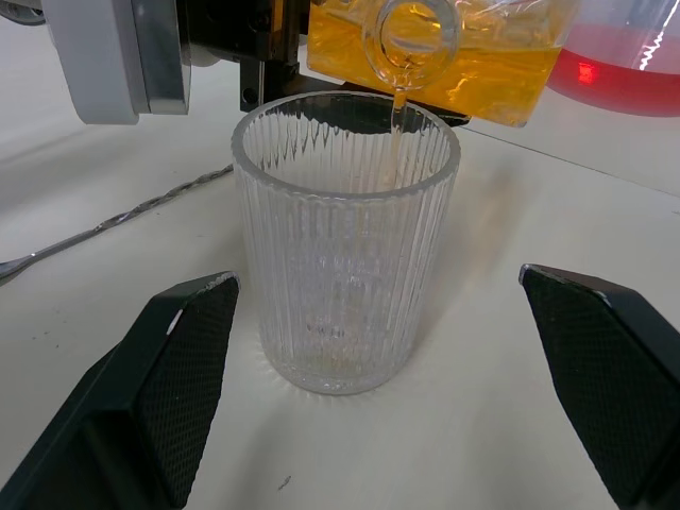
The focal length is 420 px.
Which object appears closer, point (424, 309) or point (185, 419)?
point (185, 419)

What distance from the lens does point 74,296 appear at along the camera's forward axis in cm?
19.2

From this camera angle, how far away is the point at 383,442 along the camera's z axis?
0.493 feet

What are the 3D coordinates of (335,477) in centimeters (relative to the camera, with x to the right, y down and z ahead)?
(-0.1, 7.7, 14.1)

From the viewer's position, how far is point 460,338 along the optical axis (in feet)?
0.606

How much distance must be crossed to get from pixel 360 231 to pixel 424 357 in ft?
0.295

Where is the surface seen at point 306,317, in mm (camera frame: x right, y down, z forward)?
(-11, 22, 136)

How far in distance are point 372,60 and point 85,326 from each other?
161 mm

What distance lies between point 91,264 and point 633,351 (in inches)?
8.78

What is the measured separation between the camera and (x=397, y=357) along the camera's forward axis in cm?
16.3

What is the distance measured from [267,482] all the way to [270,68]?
0.147 m

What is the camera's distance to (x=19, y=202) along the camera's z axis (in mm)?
243

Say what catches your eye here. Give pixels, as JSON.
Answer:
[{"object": "ribbed glass", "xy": [346, 239]}]

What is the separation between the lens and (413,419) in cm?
15.7

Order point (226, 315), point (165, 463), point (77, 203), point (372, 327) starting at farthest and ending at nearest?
point (77, 203), point (372, 327), point (226, 315), point (165, 463)

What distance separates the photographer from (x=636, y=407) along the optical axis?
0.066 m

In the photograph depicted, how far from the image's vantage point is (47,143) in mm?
296

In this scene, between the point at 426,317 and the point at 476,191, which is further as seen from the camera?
the point at 476,191
